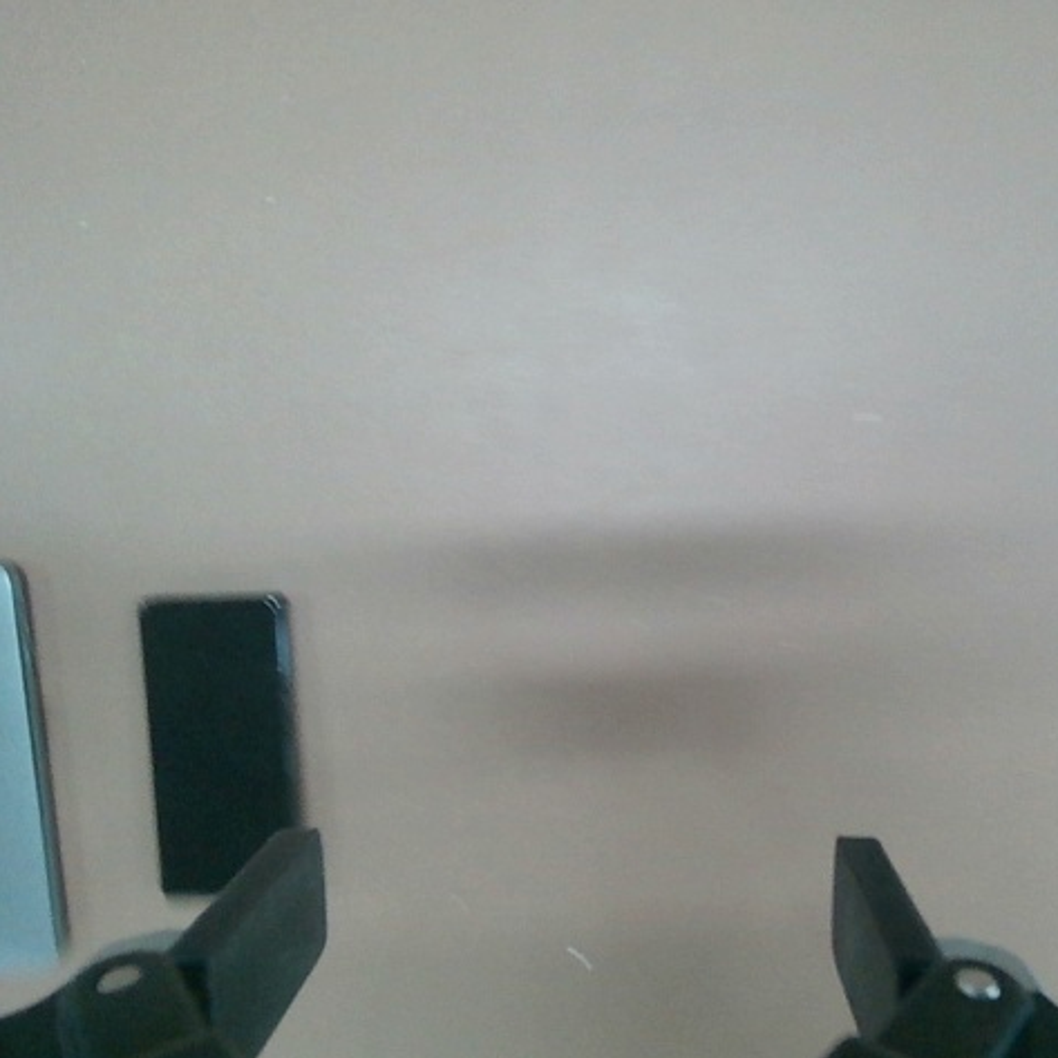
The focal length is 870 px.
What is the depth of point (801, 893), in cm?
45.2
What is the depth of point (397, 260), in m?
0.413
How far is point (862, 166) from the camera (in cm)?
40.9
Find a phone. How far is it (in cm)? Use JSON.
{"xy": [215, 649], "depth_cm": 43.0}
